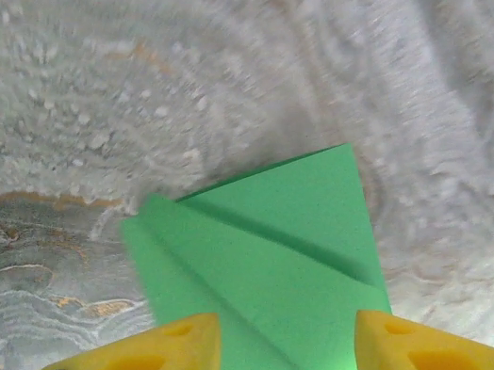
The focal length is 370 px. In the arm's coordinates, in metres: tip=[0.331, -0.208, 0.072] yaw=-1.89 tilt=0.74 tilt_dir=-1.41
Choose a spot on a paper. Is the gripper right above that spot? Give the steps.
Paper: at (275, 259)
Going straight down, the gripper lands at: (189, 272)
Error right in the picture ~ 0.032 m
Error up in the picture ~ 0.001 m
Picture right, in the arm's axes = (cos(yaw), sin(yaw)) = (cos(-1.89), sin(-1.89)) = (-0.314, -0.949)
Picture up, in the arm's axes = (-sin(yaw), cos(yaw)) = (0.949, -0.314)
Move = error right * picture right + error up * picture up = 0.032 * (-0.314, -0.949) + 0.001 * (0.949, -0.314) = (-0.009, -0.031) m
Target = tip + move = (0.331, -0.208) + (-0.009, -0.031) = (0.322, -0.239) m
Distance to move = sqrt((-0.009)**2 + (-0.031)**2) = 0.032 m
Lined up (within 0.02 m)? 0.032 >= 0.02, so no
